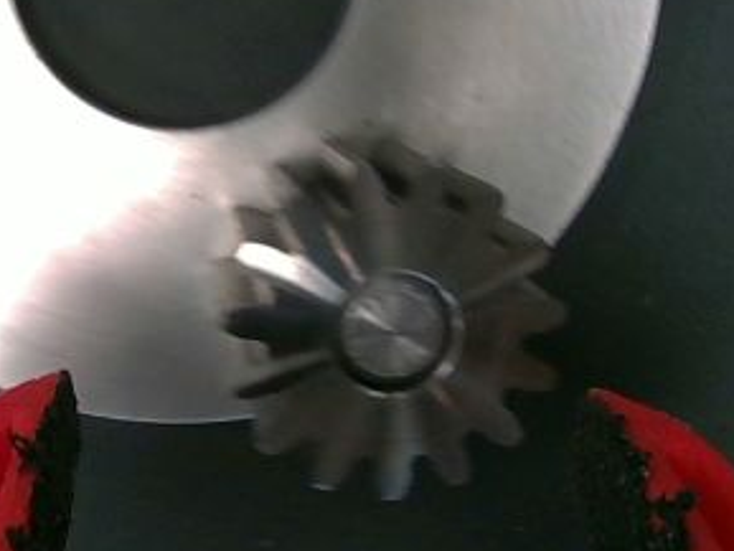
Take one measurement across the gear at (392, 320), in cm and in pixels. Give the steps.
True span ≈ 3.6 cm
Endpoints: (235, 303), (527, 335)
Span in pixels = √((527 - 235)² + (335 - 303)²) = 294 px
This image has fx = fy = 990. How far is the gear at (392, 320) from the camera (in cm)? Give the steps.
Distance from the camera = focal length · true span / span in pixels = 990 · 3.6 / 294 = 12.1 cm
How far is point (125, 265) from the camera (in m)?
0.141
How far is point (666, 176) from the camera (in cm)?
14.9
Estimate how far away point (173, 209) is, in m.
0.140
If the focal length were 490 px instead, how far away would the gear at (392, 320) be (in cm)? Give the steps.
Distance from the camera = focal length · true span / span in pixels = 490 · 3.6 / 294 = 6.0 cm
